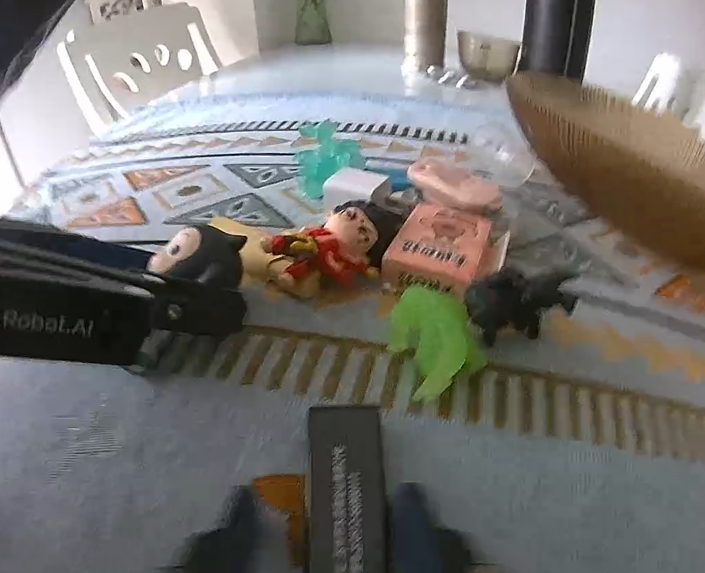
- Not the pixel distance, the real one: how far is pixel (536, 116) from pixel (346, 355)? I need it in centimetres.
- approximately 18.6cm
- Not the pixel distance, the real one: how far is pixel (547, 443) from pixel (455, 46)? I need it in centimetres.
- approximately 73.3cm
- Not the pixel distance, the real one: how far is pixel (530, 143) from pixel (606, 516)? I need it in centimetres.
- approximately 23.5cm
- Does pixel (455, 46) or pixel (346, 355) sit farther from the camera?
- pixel (455, 46)
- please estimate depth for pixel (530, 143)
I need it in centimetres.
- approximately 26.1cm
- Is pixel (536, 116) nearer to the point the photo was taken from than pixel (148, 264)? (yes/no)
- no
